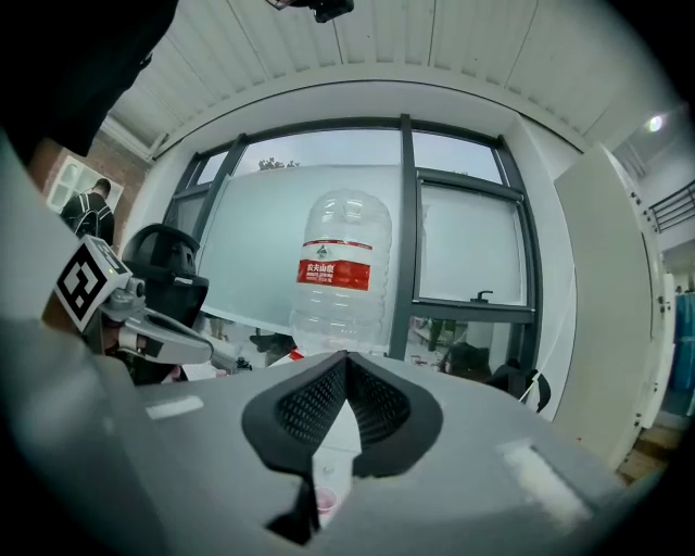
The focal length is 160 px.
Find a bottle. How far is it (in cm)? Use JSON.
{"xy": [339, 274], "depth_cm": 32.3}
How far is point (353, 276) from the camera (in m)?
0.327
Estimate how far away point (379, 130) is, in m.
1.091
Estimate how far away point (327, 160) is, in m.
1.097
